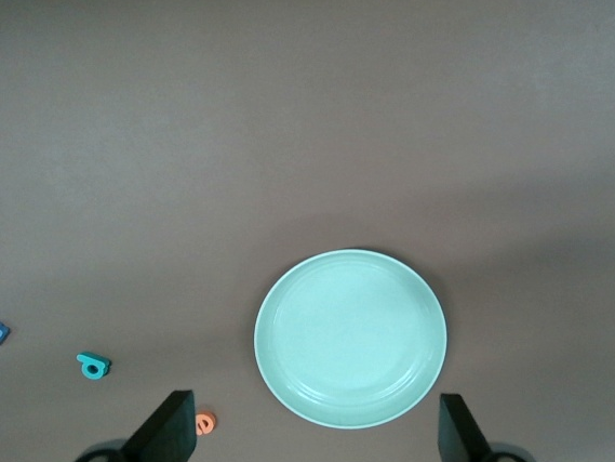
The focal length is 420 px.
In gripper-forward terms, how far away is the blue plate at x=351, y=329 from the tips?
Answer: 27.9 centimetres.
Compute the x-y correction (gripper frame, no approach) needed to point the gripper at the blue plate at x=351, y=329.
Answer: 1.7 centimetres right / 5.7 centimetres down.
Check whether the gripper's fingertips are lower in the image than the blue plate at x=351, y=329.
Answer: Yes.
